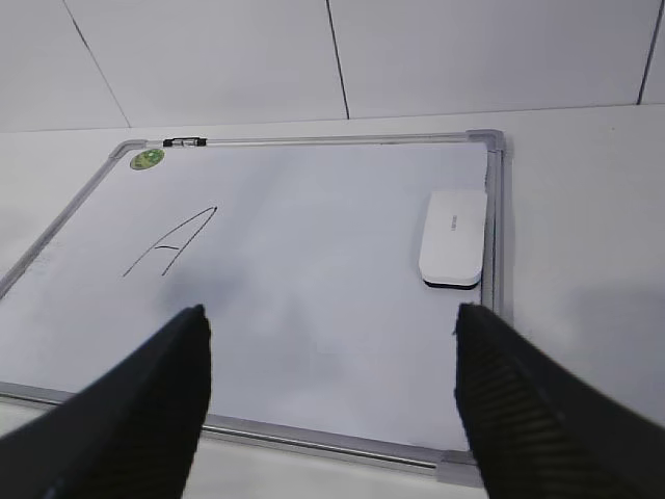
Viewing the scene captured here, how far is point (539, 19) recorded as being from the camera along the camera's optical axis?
642mm

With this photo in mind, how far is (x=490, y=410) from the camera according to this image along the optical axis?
0.318 ft

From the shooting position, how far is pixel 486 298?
0.508 meters

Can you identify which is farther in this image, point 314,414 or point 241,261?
point 241,261

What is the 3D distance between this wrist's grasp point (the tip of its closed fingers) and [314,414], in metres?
0.362

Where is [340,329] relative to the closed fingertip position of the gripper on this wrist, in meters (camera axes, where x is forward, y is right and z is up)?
(0.395, 0.007, -0.074)

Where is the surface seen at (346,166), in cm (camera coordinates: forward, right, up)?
(71.3, 1.6, 8.9)

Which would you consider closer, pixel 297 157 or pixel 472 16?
pixel 472 16

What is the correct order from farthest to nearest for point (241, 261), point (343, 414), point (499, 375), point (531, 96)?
point (531, 96) → point (241, 261) → point (343, 414) → point (499, 375)

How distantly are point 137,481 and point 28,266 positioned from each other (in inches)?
28.12

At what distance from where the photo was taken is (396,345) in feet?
1.608

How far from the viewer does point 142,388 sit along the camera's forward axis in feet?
0.276

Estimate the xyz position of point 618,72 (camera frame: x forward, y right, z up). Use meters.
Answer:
(0.668, 0.369, 0.206)

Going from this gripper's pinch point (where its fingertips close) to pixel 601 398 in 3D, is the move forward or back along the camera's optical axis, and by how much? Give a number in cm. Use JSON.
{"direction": "back", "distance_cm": 4.1}

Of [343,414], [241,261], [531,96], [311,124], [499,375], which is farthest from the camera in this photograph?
[311,124]

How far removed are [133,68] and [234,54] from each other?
0.180 meters

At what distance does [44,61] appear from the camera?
2.779 feet

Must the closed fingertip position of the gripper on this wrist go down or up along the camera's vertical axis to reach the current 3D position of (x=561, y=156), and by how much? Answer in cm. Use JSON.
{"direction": "up", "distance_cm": 11.9}

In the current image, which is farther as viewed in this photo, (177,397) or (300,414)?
(300,414)

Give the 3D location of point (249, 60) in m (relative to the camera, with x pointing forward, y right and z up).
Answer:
(0.767, -0.128, 0.254)

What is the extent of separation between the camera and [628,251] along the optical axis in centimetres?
52.5

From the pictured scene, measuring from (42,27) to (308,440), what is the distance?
0.748 m

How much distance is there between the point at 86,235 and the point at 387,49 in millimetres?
490

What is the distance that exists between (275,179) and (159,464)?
645 mm

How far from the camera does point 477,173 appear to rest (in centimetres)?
65.0

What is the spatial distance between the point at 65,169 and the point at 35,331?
0.357 metres

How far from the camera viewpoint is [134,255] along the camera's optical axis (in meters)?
0.659
